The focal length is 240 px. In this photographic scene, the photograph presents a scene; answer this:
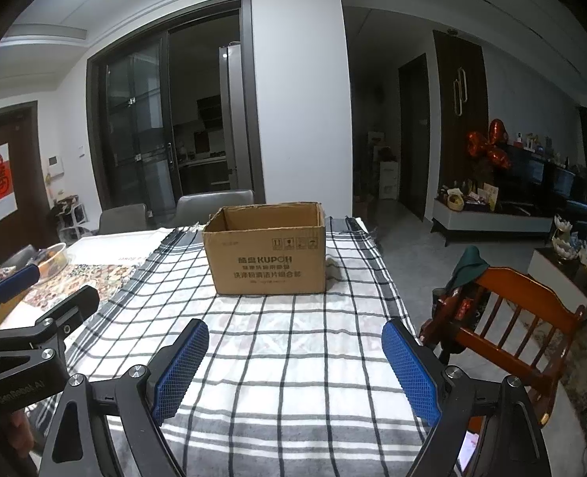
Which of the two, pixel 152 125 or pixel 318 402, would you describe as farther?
pixel 152 125

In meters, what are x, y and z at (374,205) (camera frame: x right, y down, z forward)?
(1.136, -0.467, 3.283)

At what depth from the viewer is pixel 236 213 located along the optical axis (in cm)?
56.9

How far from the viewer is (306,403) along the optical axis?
271mm

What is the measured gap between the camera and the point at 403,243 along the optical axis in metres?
2.207

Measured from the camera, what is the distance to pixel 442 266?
179.9 centimetres

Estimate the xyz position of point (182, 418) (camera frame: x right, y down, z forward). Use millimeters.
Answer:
(-155, 245, 241)

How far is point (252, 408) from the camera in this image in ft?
0.870

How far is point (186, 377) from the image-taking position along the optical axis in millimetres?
86

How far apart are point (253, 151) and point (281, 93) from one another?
0.431 m

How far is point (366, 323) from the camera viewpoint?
0.401 m

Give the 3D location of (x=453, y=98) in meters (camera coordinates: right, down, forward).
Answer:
(1.625, -1.466, 1.785)

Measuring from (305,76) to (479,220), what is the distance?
6.813ft

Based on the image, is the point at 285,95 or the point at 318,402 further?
the point at 285,95

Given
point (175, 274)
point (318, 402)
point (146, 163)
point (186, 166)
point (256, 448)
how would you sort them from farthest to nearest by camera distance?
point (186, 166), point (146, 163), point (175, 274), point (318, 402), point (256, 448)

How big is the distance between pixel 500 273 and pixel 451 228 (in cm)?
194.8

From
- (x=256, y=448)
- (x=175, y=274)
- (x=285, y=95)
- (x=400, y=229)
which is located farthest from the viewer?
(x=400, y=229)

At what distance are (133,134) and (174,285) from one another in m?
1.761

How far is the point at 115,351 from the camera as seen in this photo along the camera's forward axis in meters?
0.341

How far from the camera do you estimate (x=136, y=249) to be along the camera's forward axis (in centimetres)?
77.1

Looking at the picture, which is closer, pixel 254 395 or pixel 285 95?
pixel 254 395

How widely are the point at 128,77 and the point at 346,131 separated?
183.2 centimetres

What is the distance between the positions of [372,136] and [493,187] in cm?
215.6
